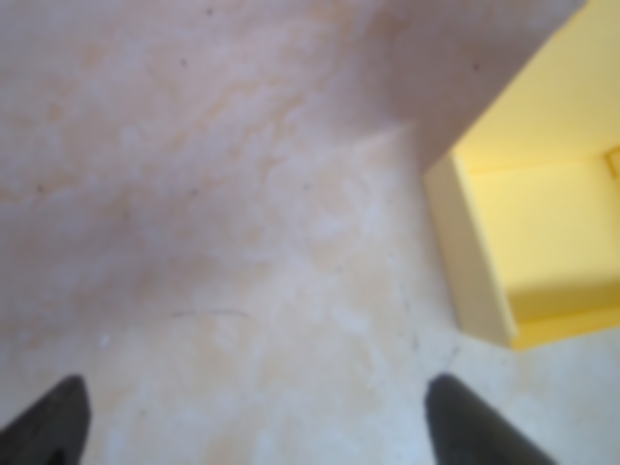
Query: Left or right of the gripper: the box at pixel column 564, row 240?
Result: Right.
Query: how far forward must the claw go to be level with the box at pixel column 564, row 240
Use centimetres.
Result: Around 14.4 cm.
